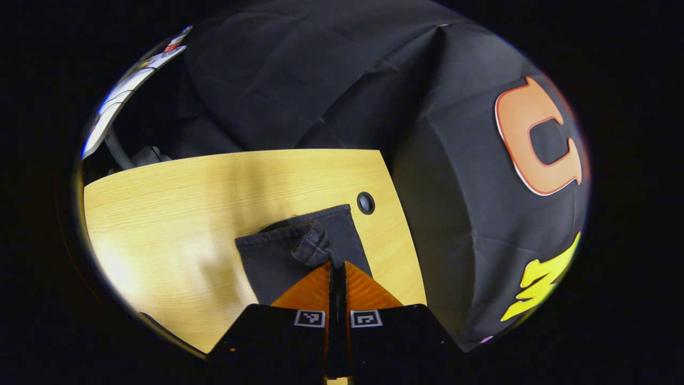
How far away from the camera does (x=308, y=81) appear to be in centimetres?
40.6

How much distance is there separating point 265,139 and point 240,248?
587 mm

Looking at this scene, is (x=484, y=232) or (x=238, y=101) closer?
(x=484, y=232)

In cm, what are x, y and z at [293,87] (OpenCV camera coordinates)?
(-14.9, -39.3, 43.0)

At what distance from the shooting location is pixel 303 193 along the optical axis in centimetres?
27.9

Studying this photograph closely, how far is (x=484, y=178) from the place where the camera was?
222 millimetres

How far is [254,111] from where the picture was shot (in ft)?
1.697

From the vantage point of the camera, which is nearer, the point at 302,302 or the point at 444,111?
the point at 302,302

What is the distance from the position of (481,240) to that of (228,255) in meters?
0.430

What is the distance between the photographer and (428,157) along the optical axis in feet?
1.017

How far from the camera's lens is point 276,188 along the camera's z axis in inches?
10.01

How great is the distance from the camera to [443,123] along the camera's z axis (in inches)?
10.02

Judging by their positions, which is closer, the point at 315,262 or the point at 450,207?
the point at 315,262

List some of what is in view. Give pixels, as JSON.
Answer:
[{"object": "light wooden table", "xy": [176, 214]}]

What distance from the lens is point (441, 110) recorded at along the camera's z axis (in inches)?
9.77

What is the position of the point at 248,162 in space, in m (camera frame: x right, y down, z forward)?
(-0.144, -0.060, 0.239)

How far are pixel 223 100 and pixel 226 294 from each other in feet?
2.358

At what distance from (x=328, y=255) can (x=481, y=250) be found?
0.315 meters
